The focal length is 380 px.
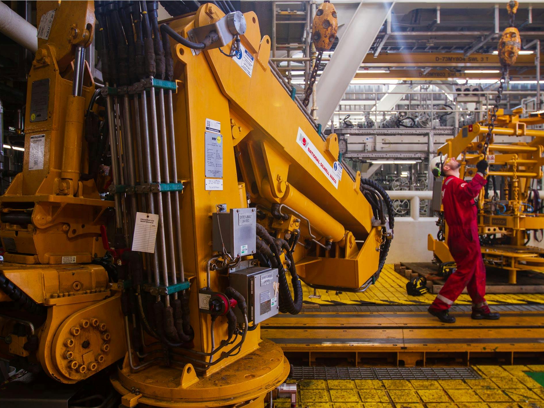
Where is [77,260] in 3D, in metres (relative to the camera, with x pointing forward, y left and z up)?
(2.32, 1.18, -0.34)

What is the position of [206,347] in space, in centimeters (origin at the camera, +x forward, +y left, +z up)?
(208, 36, -78)

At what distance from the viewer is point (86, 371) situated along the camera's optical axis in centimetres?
201

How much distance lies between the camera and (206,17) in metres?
2.02

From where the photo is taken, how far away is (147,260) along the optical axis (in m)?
2.05

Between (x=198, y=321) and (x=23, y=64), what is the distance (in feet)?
14.7

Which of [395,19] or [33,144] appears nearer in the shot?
[33,144]

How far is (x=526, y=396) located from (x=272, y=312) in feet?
7.07

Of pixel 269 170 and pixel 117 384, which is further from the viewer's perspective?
pixel 269 170

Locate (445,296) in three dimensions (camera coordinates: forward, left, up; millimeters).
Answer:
(4144, -1884, -1006)

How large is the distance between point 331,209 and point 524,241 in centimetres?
546

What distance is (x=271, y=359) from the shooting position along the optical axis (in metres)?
2.33

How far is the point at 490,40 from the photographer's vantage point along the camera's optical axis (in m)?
9.08

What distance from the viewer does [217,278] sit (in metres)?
2.18

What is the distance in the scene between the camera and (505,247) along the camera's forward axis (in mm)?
6215

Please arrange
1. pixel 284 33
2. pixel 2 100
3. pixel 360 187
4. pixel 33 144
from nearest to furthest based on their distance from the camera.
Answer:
pixel 33 144 < pixel 360 187 < pixel 2 100 < pixel 284 33

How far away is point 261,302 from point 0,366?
7.56 feet

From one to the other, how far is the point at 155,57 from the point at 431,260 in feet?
21.7

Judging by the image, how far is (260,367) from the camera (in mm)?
2224

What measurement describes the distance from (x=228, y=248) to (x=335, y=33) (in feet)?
7.47

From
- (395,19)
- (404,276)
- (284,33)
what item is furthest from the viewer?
(395,19)

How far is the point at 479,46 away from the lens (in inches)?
360

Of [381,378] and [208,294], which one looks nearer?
[208,294]
